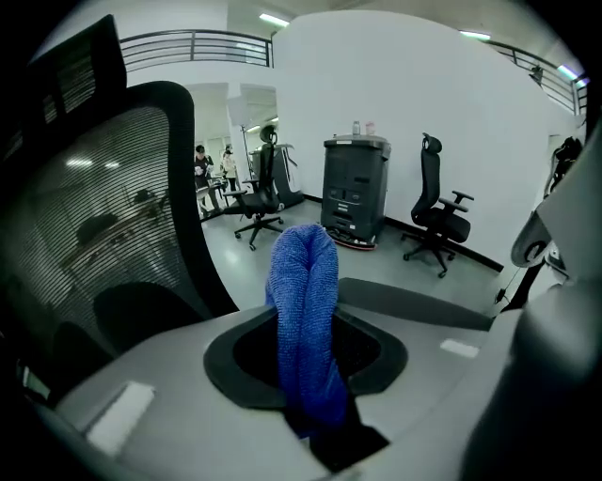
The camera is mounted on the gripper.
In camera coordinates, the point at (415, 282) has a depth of 39.1 in.
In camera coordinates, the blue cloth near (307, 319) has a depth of 3.4 in.
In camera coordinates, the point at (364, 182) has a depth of 43.1 in.
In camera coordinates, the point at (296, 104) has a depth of 76.1 in.
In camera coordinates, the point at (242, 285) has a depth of 44.5 in.
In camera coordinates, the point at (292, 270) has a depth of 3.9 in.
